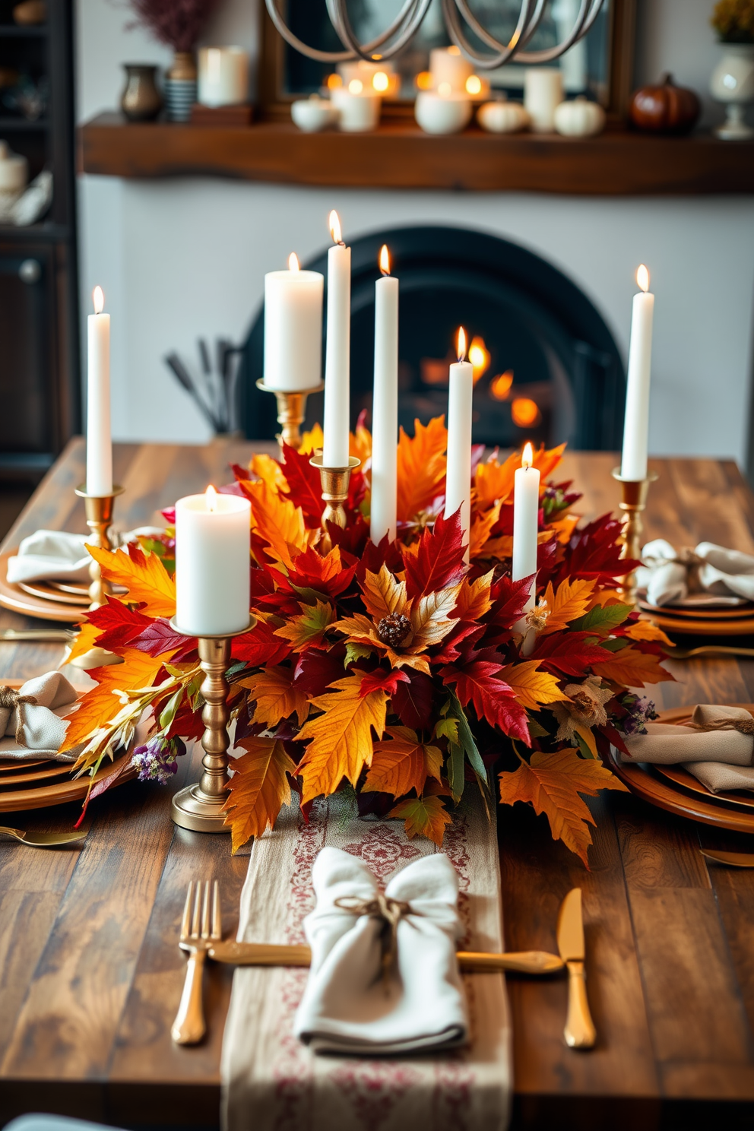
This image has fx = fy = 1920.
in the picture how much farther away the brass candlestick holder at pixel x=213, y=741 is than the white napkin at pixel x=357, y=963
I need it in centimetres.
18 cm
The gold fork at pixel x=197, y=950 is how far from the camera in centimetres?
127 cm
What is the depth value of the gold knife at pixel x=305, y=955 in centimetres?
125 cm
